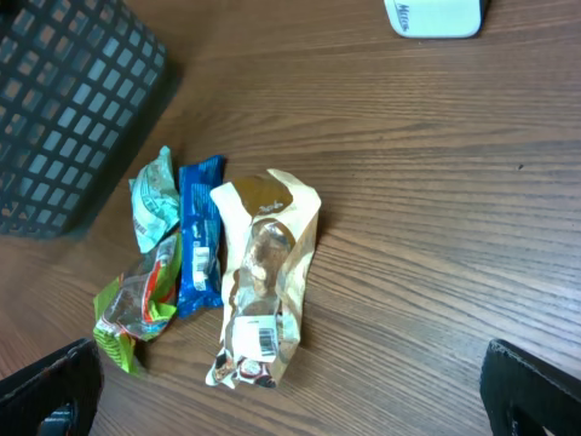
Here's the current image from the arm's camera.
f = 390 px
Query: Would nudging the barcode near (266, 339) rightward in the camera's view give it more room from the green packet near (136, 303)?
Result: yes
Query: If someone pokes the right side of the green packet near (136, 303) from the camera's perspective, does it slide farther or closer with respect to the barcode near (266, 339)?
Result: farther
Query: Turn the image upside down: which of the barcode near (266, 339) or the blue packet near (200, 176) would now appear lower?
Result: the blue packet
Query: Nudging the blue packet near (200, 176) sideways with fingers on its left side in the camera's view: toward the gripper or away from the gripper?
Result: toward the gripper
